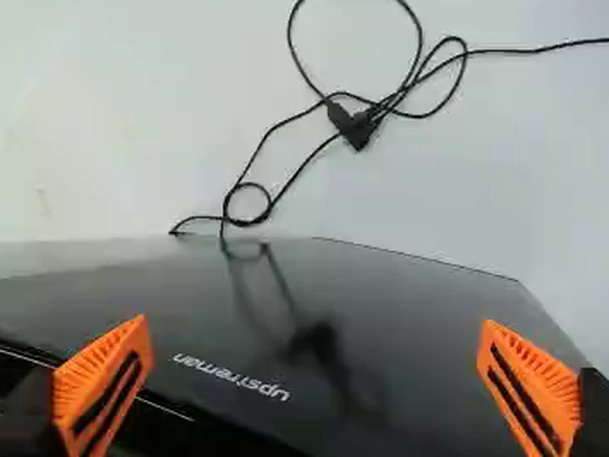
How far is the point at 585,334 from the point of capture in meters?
0.786

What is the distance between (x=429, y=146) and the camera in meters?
0.894

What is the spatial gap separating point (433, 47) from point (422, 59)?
0.031 metres

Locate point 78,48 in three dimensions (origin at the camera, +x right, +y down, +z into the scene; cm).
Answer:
(-67.9, -53.8, 125.7)

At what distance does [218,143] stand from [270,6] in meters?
0.359

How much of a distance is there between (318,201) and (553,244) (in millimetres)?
510

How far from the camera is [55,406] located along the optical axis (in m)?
0.125

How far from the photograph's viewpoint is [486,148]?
85.1 cm

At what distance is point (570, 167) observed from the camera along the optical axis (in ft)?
2.609

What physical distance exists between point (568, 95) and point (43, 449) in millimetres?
959

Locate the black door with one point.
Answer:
(333, 329)

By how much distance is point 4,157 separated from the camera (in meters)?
1.399

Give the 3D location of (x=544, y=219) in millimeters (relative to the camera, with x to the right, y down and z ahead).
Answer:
(483, -19, 812)

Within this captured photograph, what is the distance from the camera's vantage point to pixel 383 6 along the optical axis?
92.3 cm

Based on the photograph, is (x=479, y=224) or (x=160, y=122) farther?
(x=160, y=122)

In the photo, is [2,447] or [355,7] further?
[355,7]

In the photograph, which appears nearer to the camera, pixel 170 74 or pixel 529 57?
pixel 529 57

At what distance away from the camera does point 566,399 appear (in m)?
0.125
